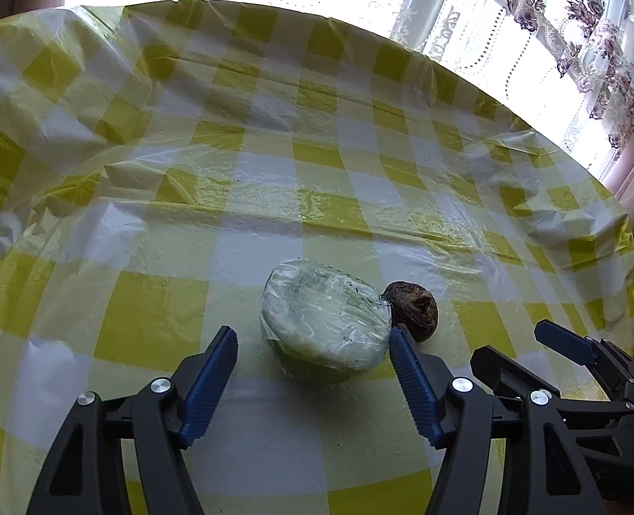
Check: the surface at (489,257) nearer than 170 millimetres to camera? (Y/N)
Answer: N
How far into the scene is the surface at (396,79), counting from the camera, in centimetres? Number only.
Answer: 37.5
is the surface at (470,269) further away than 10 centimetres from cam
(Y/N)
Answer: Y
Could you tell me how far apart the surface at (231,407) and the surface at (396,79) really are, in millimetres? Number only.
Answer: 478
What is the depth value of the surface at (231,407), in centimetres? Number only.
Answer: 10.7
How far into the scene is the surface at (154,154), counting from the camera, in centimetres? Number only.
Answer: 20.9
